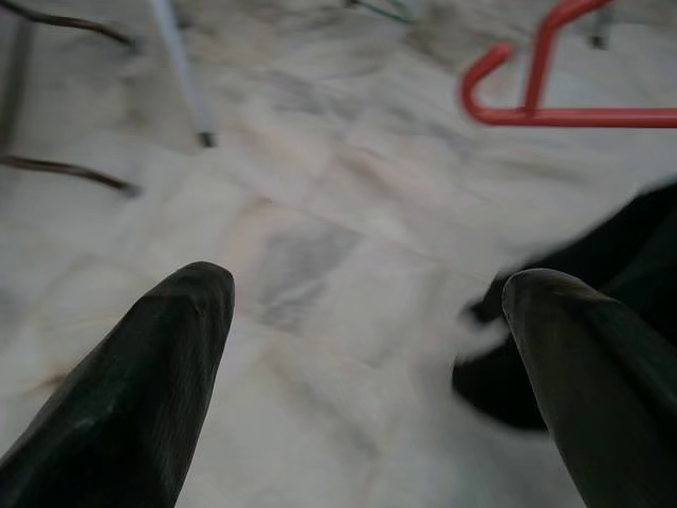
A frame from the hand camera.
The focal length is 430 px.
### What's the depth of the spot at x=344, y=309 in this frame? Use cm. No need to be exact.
73 cm

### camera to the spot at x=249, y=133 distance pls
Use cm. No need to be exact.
86 cm

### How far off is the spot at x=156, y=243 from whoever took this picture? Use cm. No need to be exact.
76 cm

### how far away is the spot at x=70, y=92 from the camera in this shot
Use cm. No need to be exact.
88 cm

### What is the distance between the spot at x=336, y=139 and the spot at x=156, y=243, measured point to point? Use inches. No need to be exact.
16 in

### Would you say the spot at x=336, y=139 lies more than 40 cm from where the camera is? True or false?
true

